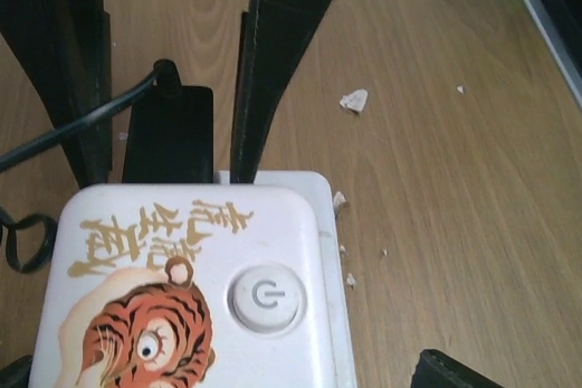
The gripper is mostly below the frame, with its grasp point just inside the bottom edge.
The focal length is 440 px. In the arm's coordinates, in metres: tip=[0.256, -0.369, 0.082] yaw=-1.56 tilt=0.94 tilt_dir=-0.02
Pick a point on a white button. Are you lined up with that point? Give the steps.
White button: at (266, 294)
Spot straight below the gripper: (231, 381)
Offset right in the picture ≈ 0.006 m
Offset up in the picture ≈ 0.013 m
Picture right, in the arm's axes = (cos(yaw), sin(yaw)) = (cos(-1.56), sin(-1.56)) = (0.011, -1.000)
Picture up, in the arm's axes = (-sin(yaw), cos(yaw)) = (1.000, 0.011)
Move = offset right × picture right + offset up × picture up = 0.006 × (0.011, -1.000) + 0.013 × (1.000, 0.011) = (0.013, -0.006) m
Goal = tip + move = (0.256, -0.369) + (0.013, -0.006) = (0.269, -0.375) m
Length of the move = √(0.013² + (-0.006)²) = 0.014 m
Lined up (within 0.02 m)? 0.014 < 0.02, so yes
